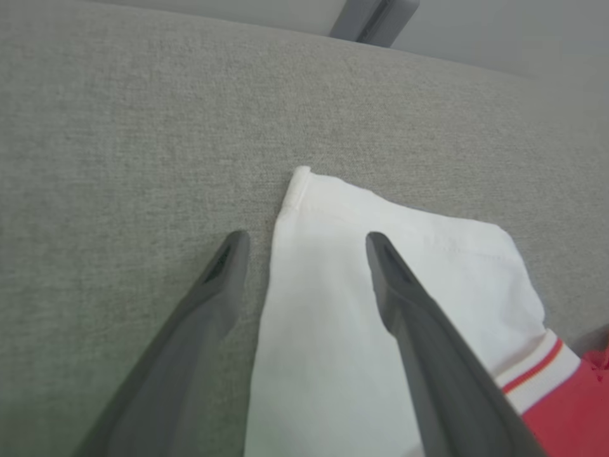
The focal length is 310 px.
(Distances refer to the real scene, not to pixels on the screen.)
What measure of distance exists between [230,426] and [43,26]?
0.179 metres

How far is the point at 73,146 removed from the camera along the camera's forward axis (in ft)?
0.382

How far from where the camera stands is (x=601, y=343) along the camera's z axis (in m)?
0.153

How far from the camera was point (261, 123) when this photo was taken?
0.142 m

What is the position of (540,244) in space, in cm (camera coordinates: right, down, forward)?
(12.7, 0.9, 16.1)

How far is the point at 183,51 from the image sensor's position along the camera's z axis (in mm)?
146

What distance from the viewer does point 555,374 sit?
0.129m

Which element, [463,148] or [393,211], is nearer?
[393,211]

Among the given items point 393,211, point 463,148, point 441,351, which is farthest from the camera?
point 463,148

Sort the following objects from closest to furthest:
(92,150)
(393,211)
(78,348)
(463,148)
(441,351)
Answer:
(441,351) → (78,348) → (92,150) → (393,211) → (463,148)

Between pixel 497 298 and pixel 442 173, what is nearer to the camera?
pixel 497 298

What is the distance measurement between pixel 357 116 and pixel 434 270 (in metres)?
0.085

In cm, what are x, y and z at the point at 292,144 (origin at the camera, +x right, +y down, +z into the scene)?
(-0.5, -3.9, 14.2)

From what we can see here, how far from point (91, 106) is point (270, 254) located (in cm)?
9.3

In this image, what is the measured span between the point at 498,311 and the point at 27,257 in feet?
0.593

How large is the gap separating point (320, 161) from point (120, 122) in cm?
8.3

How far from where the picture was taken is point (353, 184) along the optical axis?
5.59 inches

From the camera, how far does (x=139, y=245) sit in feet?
0.362

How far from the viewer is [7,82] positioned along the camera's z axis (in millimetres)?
118

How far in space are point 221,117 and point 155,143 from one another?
3.0cm

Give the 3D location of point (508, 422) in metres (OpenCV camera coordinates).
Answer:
(0.034, 0.033, 0.051)

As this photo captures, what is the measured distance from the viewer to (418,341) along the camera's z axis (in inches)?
2.63
